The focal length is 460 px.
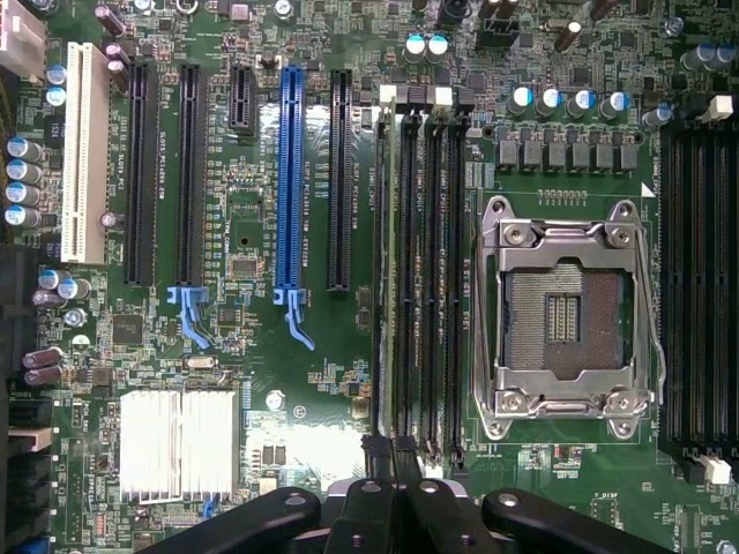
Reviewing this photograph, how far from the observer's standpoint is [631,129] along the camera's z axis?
0.200 meters

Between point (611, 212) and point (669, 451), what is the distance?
0.106 metres

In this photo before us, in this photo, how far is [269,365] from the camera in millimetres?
191

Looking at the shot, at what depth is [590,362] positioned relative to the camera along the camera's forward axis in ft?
0.638

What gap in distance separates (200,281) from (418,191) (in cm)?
9.9

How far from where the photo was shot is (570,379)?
0.194m

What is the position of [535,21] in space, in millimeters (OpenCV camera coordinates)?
(74, -116, 199)

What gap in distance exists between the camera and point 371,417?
0.193m

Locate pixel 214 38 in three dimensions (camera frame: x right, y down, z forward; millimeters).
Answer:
(-66, -105, 193)

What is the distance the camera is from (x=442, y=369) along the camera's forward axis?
193 mm

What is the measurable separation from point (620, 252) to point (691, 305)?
1.59 inches

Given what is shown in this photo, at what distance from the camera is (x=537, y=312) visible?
194 millimetres

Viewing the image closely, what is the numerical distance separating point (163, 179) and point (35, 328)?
80mm

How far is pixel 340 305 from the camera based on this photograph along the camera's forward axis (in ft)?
0.634

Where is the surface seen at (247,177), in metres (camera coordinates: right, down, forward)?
(-0.051, -0.045, 0.193)

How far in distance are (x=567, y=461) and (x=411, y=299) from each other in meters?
0.098

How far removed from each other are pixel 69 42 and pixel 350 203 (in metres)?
0.126

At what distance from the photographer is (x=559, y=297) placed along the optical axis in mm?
194
